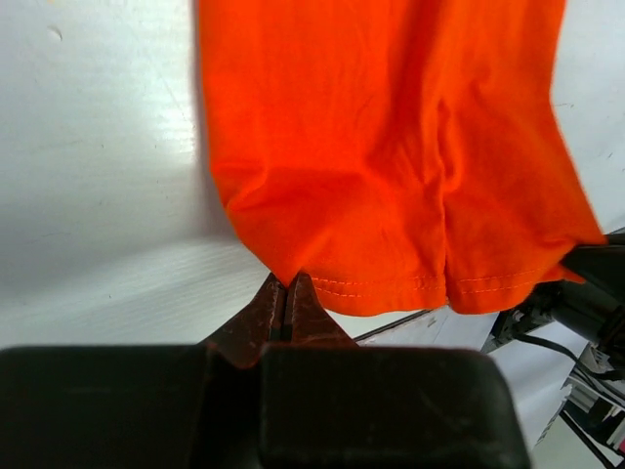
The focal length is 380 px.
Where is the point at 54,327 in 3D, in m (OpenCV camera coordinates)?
(-0.105, 0.038, 0.159)

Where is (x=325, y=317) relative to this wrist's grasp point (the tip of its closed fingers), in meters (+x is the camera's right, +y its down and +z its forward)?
(0.011, 0.003, -0.052)

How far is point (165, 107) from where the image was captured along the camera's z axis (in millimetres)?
143

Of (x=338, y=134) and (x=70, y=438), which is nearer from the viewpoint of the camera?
(x=70, y=438)

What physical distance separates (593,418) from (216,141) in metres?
1.16

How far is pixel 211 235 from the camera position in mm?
178

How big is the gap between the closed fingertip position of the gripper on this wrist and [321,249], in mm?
30

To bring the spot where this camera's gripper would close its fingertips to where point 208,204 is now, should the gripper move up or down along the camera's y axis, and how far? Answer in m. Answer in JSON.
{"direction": "up", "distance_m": 0.032}

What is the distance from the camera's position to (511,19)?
20.8cm

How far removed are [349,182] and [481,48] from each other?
10.6cm

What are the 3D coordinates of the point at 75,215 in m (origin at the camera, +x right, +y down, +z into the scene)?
(-0.087, -0.009, 0.144)

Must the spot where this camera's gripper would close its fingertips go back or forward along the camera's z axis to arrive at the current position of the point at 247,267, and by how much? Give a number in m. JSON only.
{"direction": "forward", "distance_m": 0.049}

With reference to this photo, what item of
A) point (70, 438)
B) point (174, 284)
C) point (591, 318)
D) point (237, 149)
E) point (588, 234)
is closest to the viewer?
point (70, 438)

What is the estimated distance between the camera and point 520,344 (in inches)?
18.70

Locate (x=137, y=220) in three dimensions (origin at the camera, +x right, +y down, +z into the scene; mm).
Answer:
(-69, -7, 157)

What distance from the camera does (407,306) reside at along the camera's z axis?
206mm

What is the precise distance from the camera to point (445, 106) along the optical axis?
0.21 m

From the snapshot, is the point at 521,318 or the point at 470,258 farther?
the point at 521,318

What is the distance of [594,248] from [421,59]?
0.437ft

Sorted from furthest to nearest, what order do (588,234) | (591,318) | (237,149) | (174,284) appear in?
1. (591,318)
2. (588,234)
3. (174,284)
4. (237,149)

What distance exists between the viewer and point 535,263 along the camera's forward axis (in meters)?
0.20

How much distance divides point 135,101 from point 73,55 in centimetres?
2.2

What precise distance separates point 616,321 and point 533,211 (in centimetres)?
25.8

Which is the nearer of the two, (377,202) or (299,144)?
(299,144)

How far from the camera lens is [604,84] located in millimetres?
297

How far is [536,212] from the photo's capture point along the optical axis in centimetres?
20.5

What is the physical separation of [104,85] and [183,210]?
5.6 centimetres
